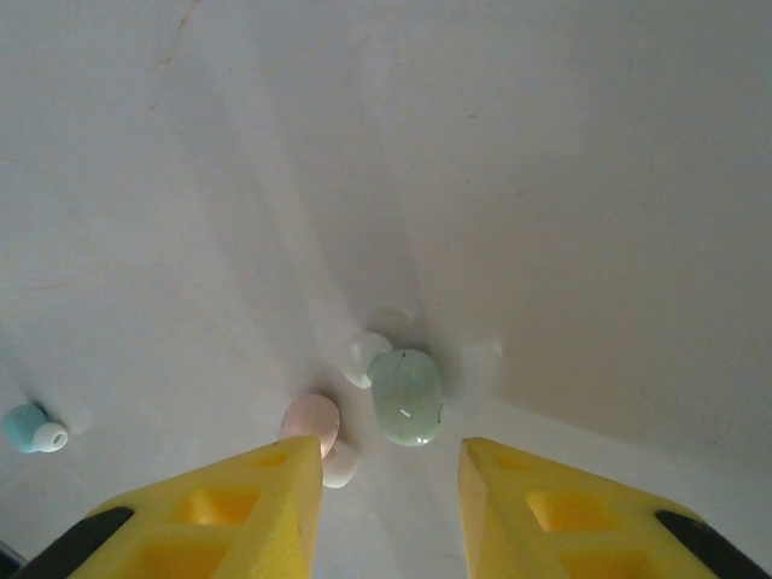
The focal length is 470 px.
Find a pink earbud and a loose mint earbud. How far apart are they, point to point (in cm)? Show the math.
Pink earbud: at (313, 420), depth ≈ 11.7 cm
Loose mint earbud: at (404, 395), depth ≈ 9.8 cm
Difference in the image plane ≈ 2.4 cm
Depth difference = 11.7 − 9.8 = 1.9 cm
Distance = √(difference in the image plane² + depth difference²) = √(2.4² + 1.9²) = 3.1 cm
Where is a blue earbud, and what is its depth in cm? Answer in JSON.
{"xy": [29, 428], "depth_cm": 20.0}
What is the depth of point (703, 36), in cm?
6.3
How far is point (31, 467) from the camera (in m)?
0.245
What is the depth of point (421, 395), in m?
0.098
